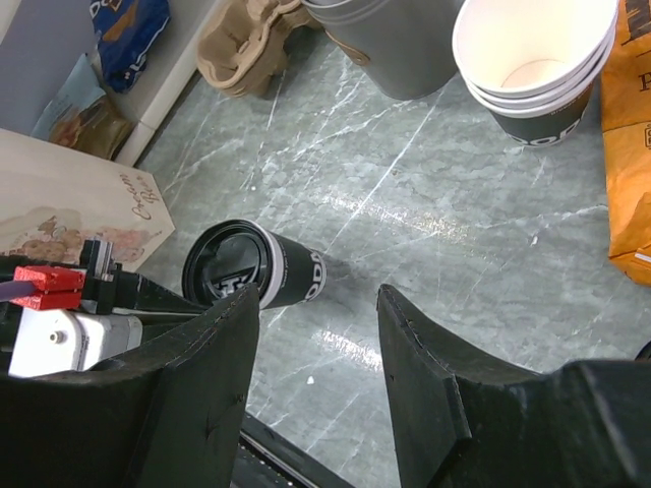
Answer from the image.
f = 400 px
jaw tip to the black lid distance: 24.0 cm
